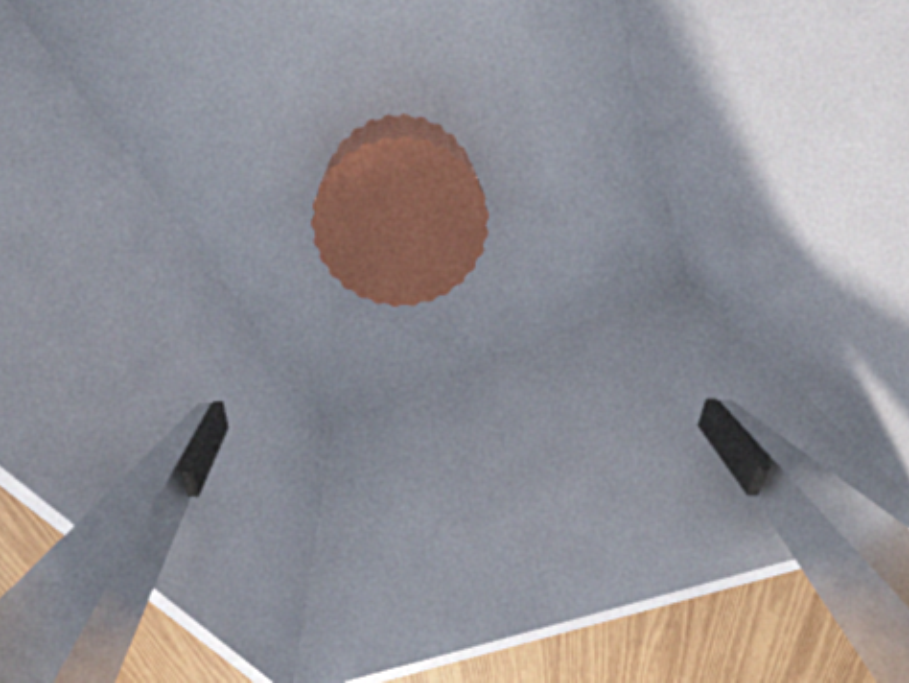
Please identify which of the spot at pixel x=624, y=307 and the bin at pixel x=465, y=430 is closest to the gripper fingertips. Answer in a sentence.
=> Comparing distances from the fingertips to the spot at pixel x=624, y=307 and to the bin, the shorter one belongs to the bin.
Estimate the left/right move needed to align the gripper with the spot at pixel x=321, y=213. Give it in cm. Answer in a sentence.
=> The arm's lateral step to align the jaws with the spot at pixel x=321, y=213 is 3 cm to the left.
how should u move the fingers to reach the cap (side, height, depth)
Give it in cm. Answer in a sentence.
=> To land the fingertips on the cap, translate the gripper 1 cm to the left, 3 cm up and 3 cm forward.
